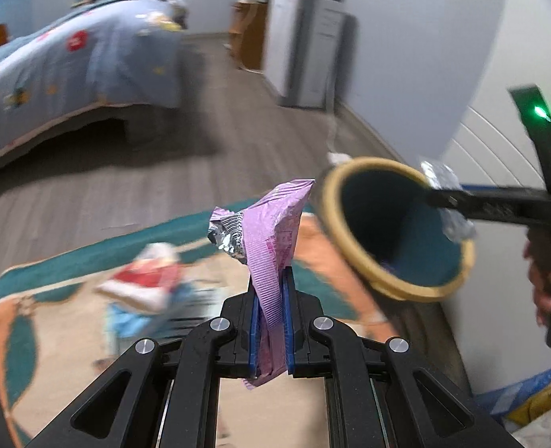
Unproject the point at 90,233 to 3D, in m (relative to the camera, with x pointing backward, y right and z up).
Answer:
(-0.518, -0.490, -0.029)

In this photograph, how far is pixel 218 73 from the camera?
133.0cm

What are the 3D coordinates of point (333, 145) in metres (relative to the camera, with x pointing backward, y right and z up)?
(-0.898, 0.223, 0.303)

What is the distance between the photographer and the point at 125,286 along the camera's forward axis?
17.7 cm

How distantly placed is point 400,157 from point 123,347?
91.8cm

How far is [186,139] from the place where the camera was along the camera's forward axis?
2.672 feet

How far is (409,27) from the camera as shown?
53.6 centimetres

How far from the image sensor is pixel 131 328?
0.17m

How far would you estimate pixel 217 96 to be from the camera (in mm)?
1078

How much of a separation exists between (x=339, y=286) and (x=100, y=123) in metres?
1.18

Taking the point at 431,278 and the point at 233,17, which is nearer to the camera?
the point at 431,278

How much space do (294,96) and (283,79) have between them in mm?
101

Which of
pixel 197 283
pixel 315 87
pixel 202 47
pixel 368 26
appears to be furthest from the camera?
pixel 202 47

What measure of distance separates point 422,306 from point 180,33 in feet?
3.28

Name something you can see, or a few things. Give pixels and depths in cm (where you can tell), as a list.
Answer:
- rug [53, 331]
- pink wrapper [272, 240]
- bin [396, 228]: 46.6 cm

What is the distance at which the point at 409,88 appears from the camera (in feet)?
2.13

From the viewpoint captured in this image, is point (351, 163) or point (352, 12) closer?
point (351, 163)

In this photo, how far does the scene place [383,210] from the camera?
45.2cm
